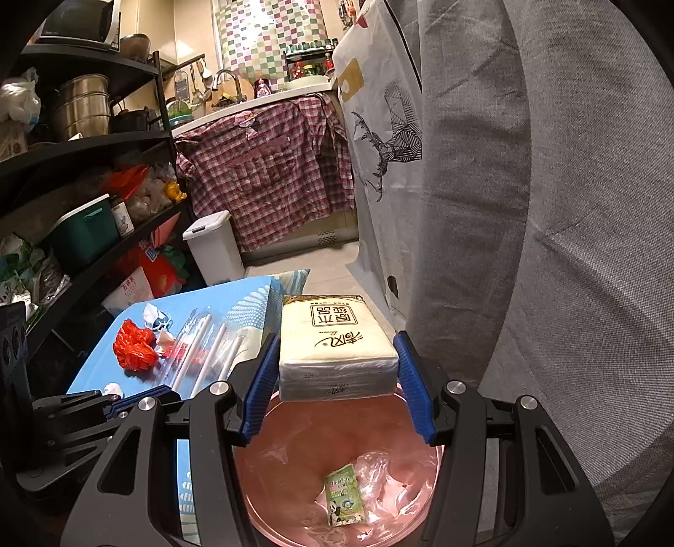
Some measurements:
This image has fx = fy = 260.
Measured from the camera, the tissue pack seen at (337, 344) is 4 in away.
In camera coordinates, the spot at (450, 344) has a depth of 11 in.
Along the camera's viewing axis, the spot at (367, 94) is 13 in out.
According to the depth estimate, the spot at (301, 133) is 40 in from the camera.
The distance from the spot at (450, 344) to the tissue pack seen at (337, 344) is 9 in.
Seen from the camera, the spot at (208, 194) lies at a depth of 44 in.
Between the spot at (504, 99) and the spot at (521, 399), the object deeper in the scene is the spot at (504, 99).
